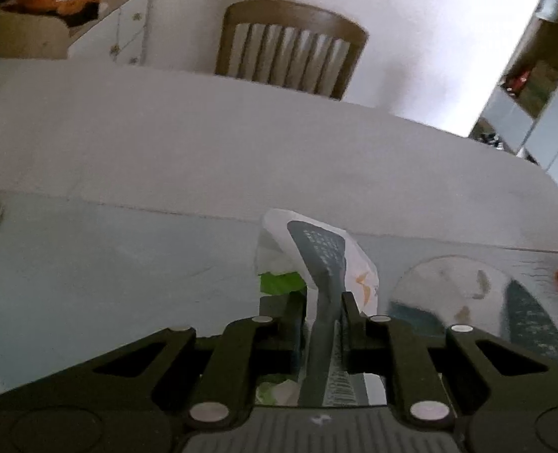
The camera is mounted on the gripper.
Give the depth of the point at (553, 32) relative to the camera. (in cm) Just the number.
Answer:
211.5
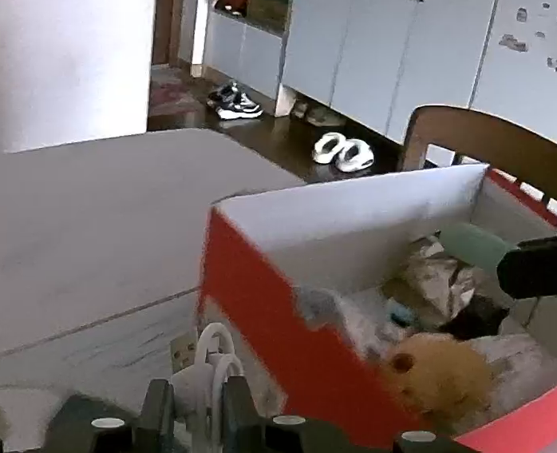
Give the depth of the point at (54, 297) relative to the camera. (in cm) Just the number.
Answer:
42.9
